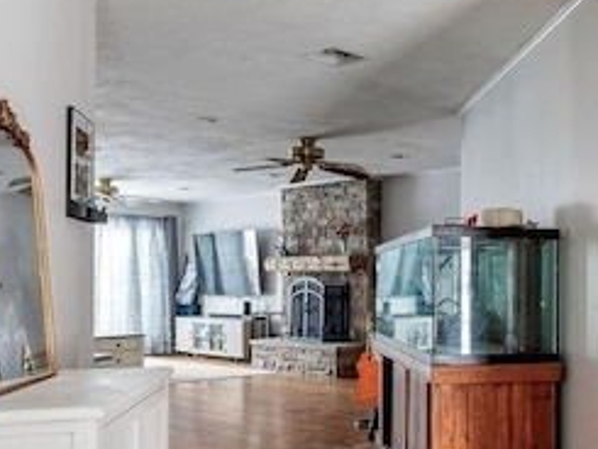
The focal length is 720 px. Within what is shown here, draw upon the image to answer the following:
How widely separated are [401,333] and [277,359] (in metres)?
5.46

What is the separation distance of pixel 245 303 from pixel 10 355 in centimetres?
890

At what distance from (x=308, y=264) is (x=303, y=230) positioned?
22.2 inches

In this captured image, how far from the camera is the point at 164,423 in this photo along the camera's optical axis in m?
2.31

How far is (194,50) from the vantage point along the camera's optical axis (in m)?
4.39

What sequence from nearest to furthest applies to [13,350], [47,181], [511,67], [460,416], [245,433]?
[13,350]
[47,181]
[460,416]
[511,67]
[245,433]

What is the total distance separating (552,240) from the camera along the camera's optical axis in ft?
11.2

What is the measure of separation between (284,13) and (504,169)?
5.26ft

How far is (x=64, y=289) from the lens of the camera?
2.77 meters

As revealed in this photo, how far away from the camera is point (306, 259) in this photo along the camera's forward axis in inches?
372

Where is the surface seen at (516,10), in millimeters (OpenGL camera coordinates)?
(1072, 1046, -3461)

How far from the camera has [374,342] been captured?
473 cm

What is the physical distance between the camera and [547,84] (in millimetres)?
3639

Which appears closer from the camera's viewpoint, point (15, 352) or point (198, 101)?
point (15, 352)

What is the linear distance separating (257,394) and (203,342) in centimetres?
390

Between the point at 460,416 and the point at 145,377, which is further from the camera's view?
the point at 460,416

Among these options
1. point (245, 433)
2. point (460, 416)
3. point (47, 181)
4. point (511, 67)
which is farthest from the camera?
point (245, 433)

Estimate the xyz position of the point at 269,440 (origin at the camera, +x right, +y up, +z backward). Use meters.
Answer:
(-0.17, -1.53, -5.15)

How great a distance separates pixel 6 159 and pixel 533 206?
2608mm

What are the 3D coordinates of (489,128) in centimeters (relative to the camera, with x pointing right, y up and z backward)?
(128, 65, -471)

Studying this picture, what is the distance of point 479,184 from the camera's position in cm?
493

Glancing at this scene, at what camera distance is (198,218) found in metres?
12.1
